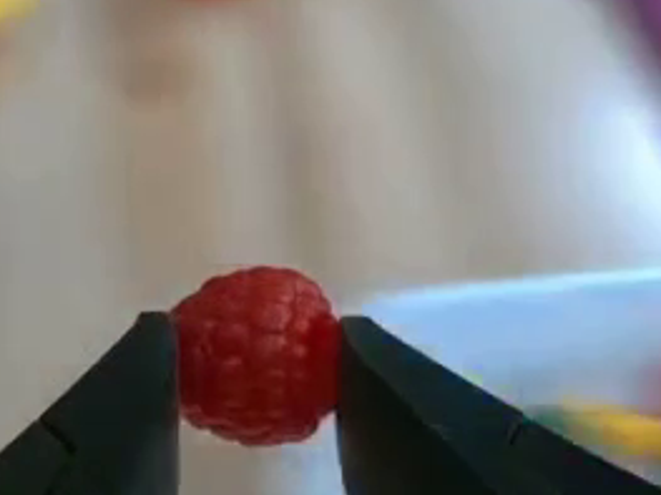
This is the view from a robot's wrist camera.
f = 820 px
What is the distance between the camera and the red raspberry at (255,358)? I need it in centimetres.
10.4 cm.
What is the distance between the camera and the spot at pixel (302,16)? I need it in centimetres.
35.4 cm.
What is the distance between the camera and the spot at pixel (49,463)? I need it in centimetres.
6.5 cm.
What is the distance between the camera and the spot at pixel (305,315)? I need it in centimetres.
10.9 cm.
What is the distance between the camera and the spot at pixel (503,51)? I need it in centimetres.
38.3 cm.
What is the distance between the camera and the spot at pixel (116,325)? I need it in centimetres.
26.6 cm.
